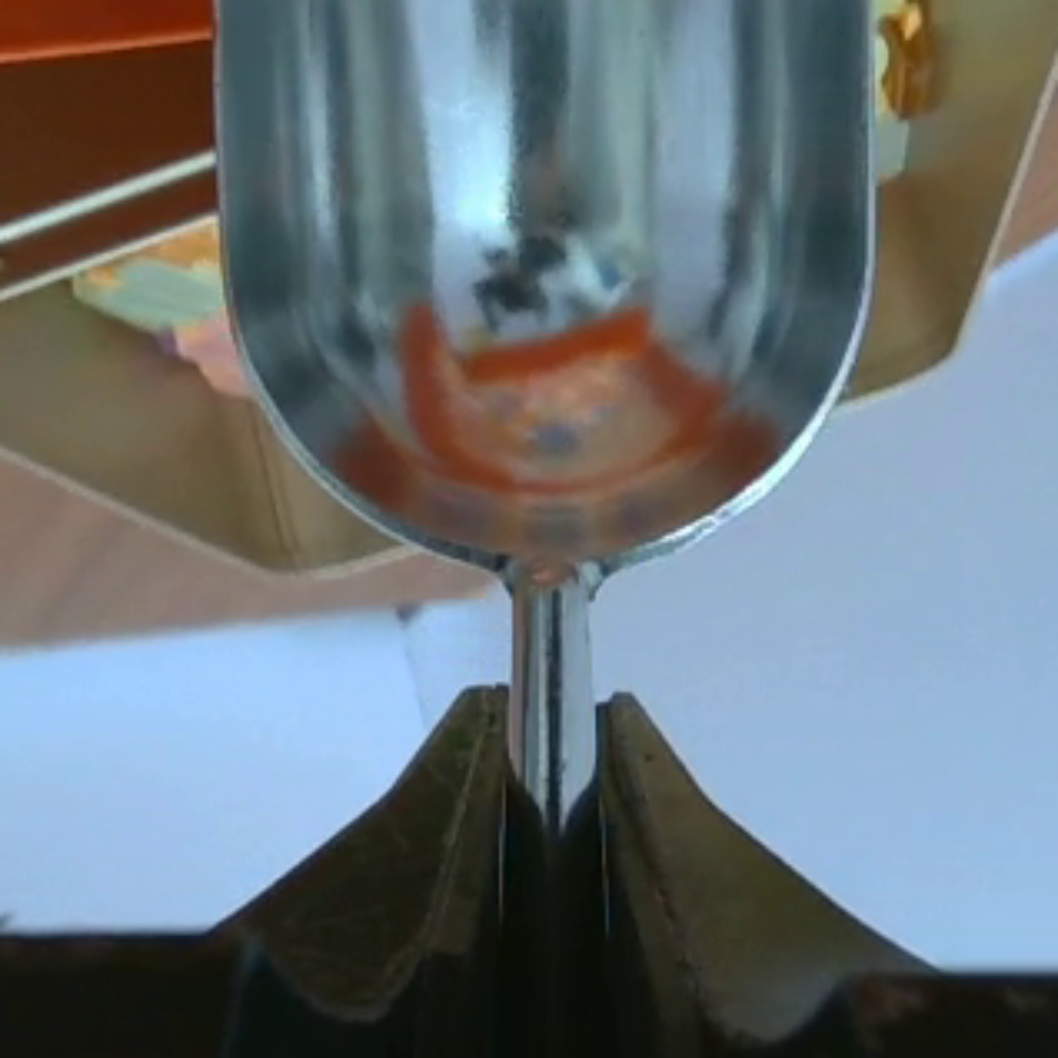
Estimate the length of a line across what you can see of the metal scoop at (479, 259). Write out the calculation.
Actual size ≈ 5.6 cm
Endpoints: (229, 262), (871, 256)
Size in pixels = sqrt((871 - 229)^2 + (262 - 256)^2) = 642 px
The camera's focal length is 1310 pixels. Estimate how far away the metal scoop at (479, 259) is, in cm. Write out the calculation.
Distance from the camera = focal length * actual size / size in pixels = 1310 * 5.6 / 642 = 11.4 cm
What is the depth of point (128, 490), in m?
0.269
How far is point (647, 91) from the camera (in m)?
0.113
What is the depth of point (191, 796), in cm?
63.6
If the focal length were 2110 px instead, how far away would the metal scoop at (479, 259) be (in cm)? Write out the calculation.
Distance from the camera = focal length * actual size / size in pixels = 2110 * 5.6 / 642 = 18.4 cm
